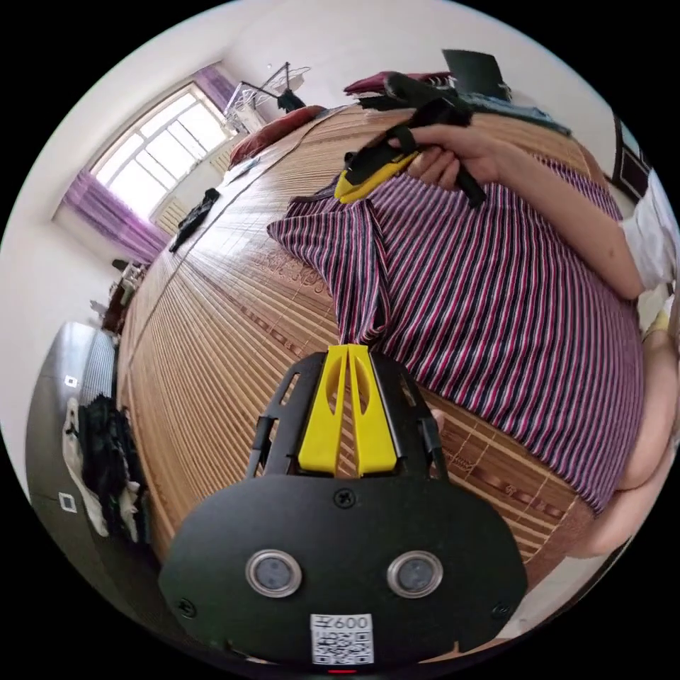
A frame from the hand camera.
By my estimate, the spot at pixel 175,308 is 18.7 inches from the camera.
The depth of the spot at pixel 176,434 is 11.7 inches.
Comparing how far the spot at pixel 480,411 and the spot at pixel 223,395 are from the camera, the farther is the spot at pixel 223,395.
Out of the spot at pixel 395,298 and the spot at pixel 469,438, closest to the camera is the spot at pixel 469,438.
